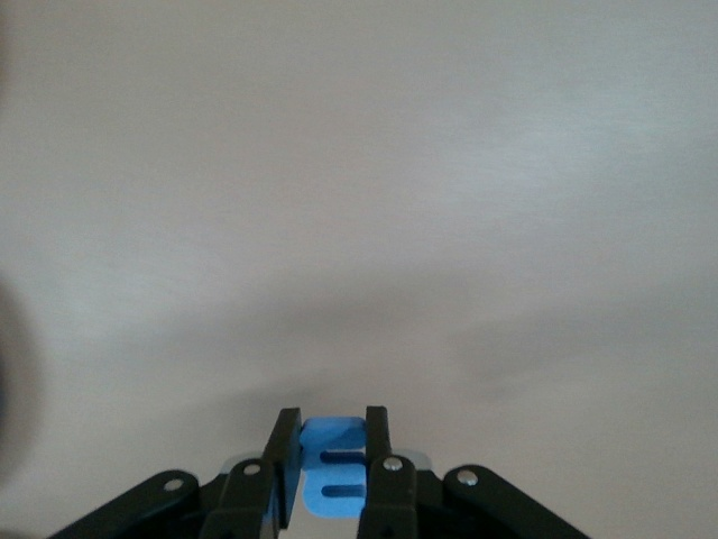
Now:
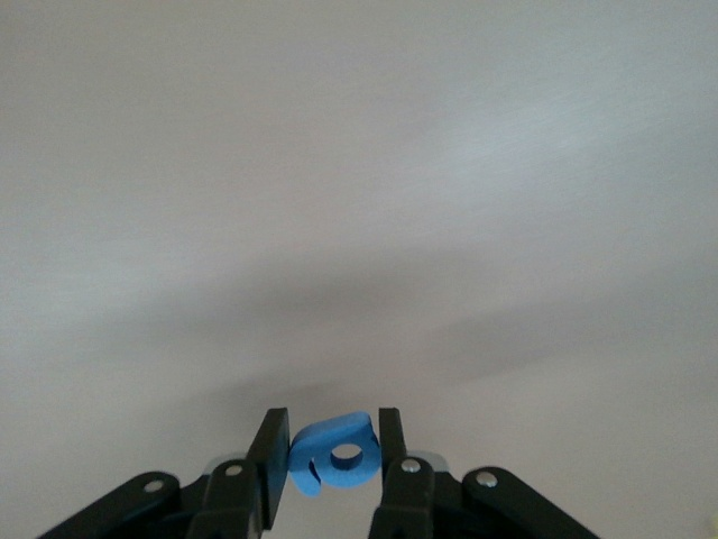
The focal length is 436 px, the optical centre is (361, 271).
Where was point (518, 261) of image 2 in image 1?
[588, 235]
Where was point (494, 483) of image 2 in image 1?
on the gripper
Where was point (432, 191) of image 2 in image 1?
[501, 167]
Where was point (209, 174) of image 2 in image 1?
[280, 153]
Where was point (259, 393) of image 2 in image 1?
[325, 369]
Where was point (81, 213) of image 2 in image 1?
[155, 193]
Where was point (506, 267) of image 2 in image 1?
[575, 242]
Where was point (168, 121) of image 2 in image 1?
[241, 103]
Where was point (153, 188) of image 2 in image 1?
[225, 167]
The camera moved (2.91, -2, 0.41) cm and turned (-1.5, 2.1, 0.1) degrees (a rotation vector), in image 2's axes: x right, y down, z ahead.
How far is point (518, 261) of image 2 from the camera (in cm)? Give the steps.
Same point in image 1: (588, 235)
Lens distortion: small
With the camera's turn undone = (588, 235) rotated by (1.5, -2.1, -0.1) degrees = (569, 224)
Disparity in x = 569 - 518 = 51 px
Pixels from centre = 569 - 361 = 208 px
Depth = (focal length * move right - pixels from centre * move ahead) / disparity = (436 * 2.91 - 208 * 0.41) / 51 = (1268.76 - 85.28) / 51 = 1183.48 / 51 = 23.2 cm
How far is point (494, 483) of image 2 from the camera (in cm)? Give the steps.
Same point in image 1: it moves with the camera, so can't triangulate
Depth by eye ~ 10.5 cm
